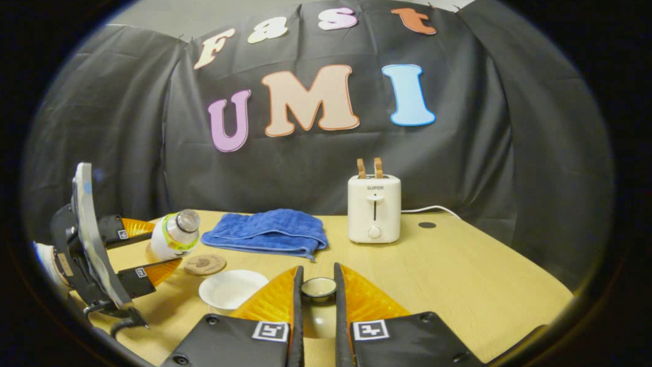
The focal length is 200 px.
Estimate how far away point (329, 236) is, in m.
0.516
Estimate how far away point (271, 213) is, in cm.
54.5
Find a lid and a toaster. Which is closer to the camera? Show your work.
Lid: at (319, 288), depth ~ 11.3 cm
Toaster: at (374, 209), depth ~ 42.3 cm
Depths: 11.3 < 42.3
Answer: lid
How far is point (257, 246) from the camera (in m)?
0.421
